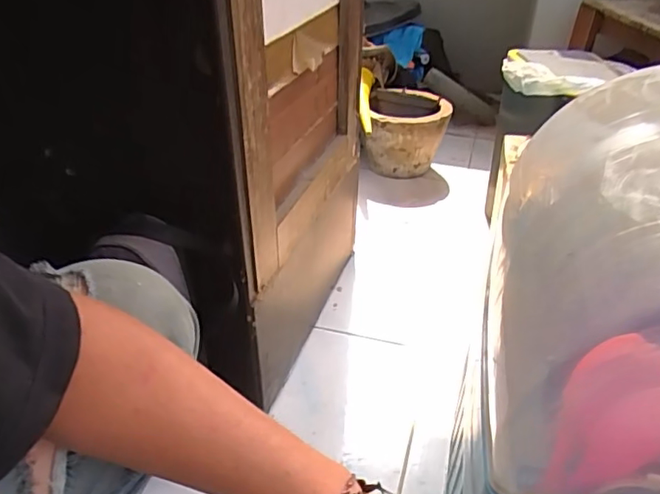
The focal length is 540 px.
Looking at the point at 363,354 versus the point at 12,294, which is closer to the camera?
the point at 12,294

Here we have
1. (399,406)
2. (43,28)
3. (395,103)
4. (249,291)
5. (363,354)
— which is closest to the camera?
(43,28)

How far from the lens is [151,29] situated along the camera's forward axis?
1.578 ft

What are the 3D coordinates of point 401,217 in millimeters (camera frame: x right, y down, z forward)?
(161, -65, 1212)

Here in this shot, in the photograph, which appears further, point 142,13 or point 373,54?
point 373,54

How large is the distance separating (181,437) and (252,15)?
1.206 ft

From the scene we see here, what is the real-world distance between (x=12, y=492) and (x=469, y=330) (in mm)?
678

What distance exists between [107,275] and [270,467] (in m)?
0.18

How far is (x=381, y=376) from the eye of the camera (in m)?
0.80

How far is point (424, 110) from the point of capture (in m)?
1.35

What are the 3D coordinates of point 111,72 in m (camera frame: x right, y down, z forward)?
(-0.198, -0.158, 0.525)

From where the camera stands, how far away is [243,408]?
32.8cm

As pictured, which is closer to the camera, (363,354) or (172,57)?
(172,57)

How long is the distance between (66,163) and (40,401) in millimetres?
367

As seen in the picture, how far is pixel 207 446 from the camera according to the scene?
308 mm

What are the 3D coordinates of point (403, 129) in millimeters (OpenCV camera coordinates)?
(174, -273, 1284)

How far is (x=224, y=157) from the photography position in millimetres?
532

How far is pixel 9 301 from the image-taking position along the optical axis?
266 millimetres

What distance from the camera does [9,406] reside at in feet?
0.83

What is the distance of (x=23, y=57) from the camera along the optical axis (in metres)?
0.55

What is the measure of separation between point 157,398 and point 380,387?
0.53 meters

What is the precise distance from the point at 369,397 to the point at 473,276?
1.156 feet

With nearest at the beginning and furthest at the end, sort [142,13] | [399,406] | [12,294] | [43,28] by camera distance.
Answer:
[12,294], [142,13], [43,28], [399,406]
